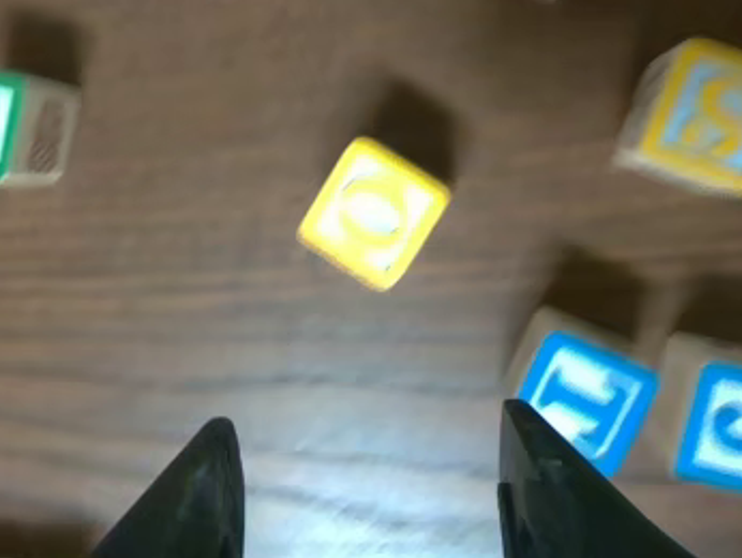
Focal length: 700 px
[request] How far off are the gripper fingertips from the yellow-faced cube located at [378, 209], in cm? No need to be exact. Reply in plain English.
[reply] The distance from the fingertips to the yellow-faced cube located at [378, 209] is 9 centimeters.
